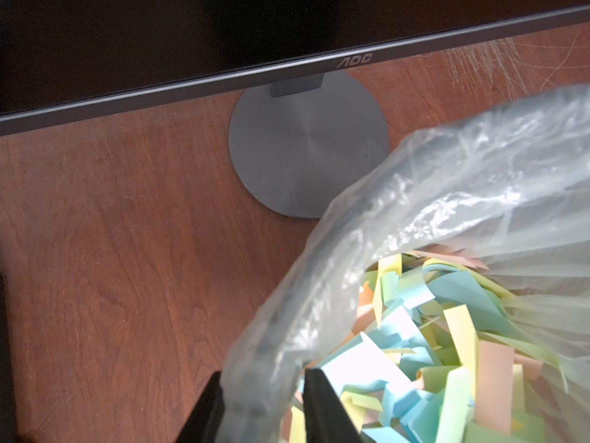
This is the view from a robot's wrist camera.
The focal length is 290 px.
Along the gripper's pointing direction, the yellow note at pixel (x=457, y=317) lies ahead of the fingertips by 7.0 cm.
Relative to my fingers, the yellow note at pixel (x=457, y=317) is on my right.
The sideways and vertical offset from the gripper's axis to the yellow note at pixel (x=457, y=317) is 11.5 cm to the right and 5.0 cm down.
